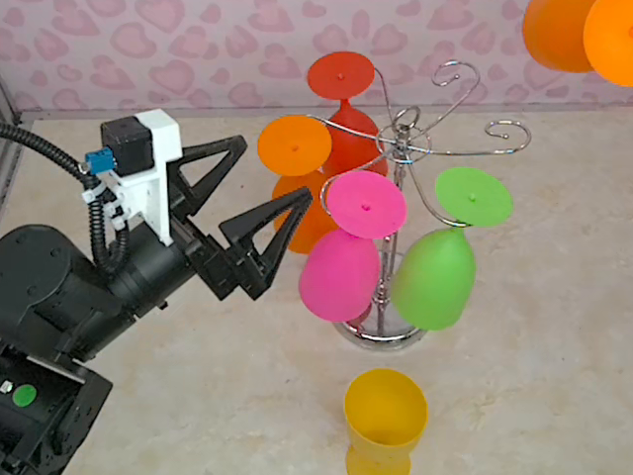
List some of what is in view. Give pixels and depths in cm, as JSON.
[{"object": "red wine glass", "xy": [343, 76], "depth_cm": 81.5}, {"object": "pink wine glass", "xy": [366, 208], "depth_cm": 68.9}]
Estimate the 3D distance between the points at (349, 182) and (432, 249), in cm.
11.9
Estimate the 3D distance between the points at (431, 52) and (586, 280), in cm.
42.0
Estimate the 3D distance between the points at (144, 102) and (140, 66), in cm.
8.6
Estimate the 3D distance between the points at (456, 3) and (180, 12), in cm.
41.3
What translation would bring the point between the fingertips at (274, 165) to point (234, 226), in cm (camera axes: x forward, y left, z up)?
-7.7, 2.2, -4.3
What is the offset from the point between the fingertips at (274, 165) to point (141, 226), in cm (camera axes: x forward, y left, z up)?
-4.2, 9.6, -4.5
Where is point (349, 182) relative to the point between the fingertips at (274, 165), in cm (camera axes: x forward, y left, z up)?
10.2, -6.4, -1.5
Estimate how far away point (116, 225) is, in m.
0.513
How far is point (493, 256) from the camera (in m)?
1.051
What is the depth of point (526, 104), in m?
1.265
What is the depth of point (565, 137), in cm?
119.4
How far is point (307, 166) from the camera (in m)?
0.733
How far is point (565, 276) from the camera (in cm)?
103.3
